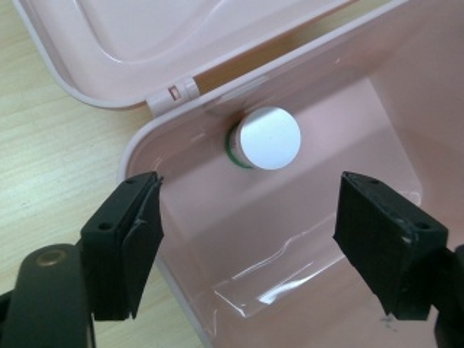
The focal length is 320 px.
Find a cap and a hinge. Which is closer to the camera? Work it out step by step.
Cap: pixel (267, 137), depth: about 19.7 cm
Hinge: pixel (174, 92), depth: about 11.7 cm
Compare the depths: 11.7 < 19.7
Answer: hinge
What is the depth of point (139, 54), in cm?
14.6
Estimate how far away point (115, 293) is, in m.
0.072
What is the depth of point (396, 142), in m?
0.274
